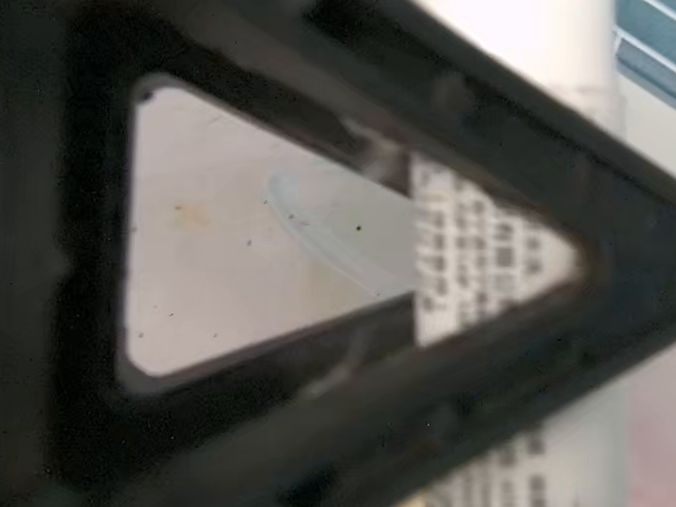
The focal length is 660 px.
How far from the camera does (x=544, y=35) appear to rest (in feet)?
0.21

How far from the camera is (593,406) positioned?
64 mm

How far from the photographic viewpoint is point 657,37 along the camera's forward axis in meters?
0.52

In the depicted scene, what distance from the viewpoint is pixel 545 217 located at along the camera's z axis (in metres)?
0.06

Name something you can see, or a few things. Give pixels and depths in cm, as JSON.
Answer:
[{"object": "white glue stick", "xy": [521, 15], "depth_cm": 6.5}]

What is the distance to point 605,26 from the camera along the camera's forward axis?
65 mm
